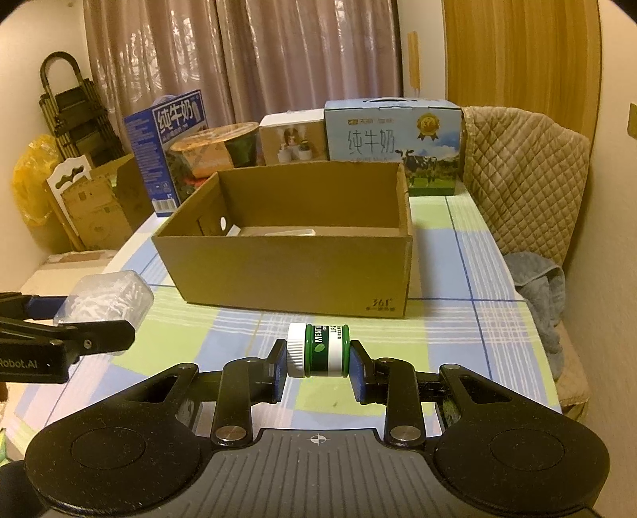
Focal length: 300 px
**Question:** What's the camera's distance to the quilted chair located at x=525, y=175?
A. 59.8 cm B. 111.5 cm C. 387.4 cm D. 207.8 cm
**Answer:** A

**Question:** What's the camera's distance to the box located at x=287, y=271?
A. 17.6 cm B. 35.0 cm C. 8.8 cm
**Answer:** B

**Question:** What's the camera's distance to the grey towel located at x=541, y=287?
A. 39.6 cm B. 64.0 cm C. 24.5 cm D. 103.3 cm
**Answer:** B

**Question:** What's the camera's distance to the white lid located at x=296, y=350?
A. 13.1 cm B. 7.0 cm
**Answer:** A

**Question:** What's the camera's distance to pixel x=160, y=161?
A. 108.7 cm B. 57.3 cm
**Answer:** B

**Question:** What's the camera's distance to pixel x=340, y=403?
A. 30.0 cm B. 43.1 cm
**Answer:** A

